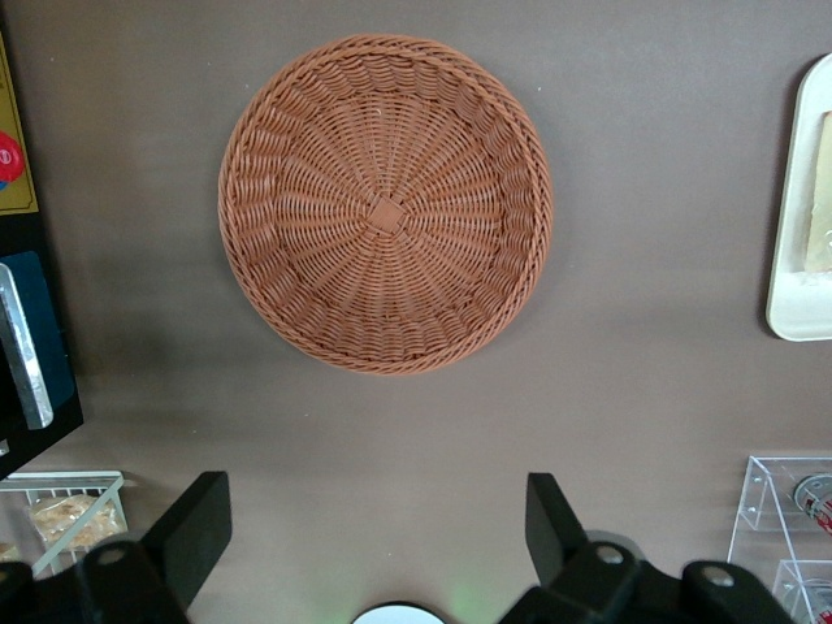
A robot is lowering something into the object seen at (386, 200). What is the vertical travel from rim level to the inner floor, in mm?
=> 44
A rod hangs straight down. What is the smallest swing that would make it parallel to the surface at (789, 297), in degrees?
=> 89
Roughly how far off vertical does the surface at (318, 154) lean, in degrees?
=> 84
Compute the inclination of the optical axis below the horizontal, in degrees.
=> 72
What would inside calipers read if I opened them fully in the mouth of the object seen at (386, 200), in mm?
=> 274
